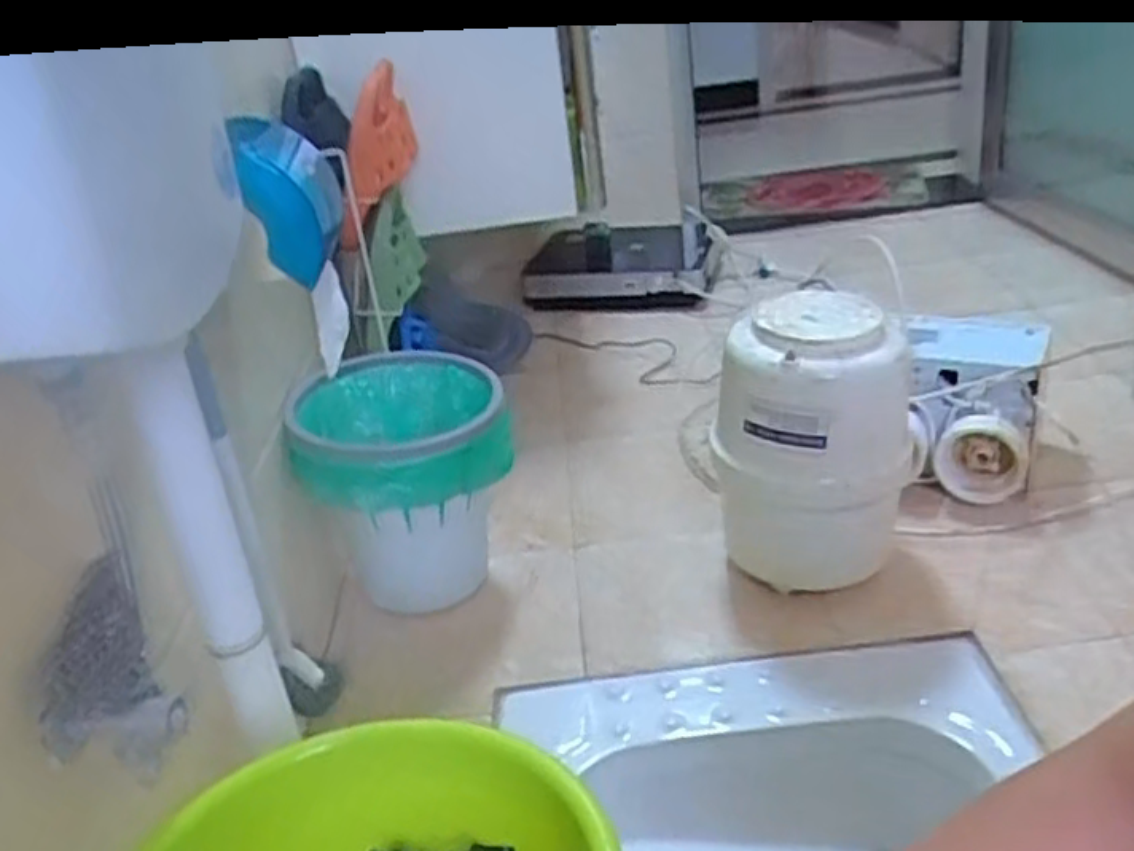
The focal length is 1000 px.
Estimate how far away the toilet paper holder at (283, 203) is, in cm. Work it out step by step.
Endpoints: (232, 117), (313, 289)
Physical size ≈ 18.1 cm
Size in the image = √((313 - 232)² + (289 - 117)²) = 190 px
Depth = focal length · physical size / size in the image = 1000 · 18.1 / 190 = 95.3 cm
